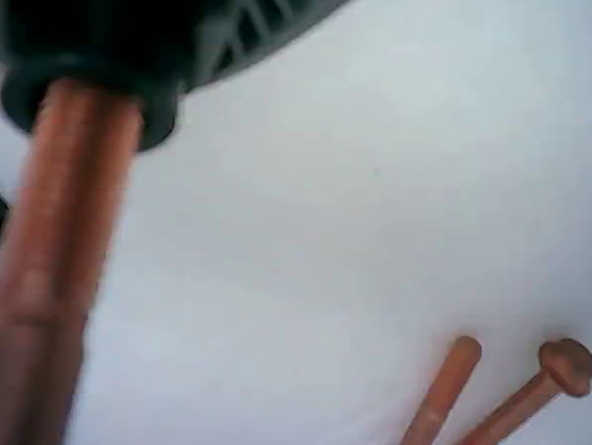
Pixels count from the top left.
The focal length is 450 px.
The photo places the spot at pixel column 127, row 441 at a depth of 20 cm.
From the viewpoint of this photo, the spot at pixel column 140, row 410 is 21 cm away.
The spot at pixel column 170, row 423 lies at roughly 20 cm from the camera.
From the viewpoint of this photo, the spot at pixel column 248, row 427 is 20 cm away.
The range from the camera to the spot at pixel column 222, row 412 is 20 cm.
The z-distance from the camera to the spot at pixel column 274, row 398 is 20 cm.
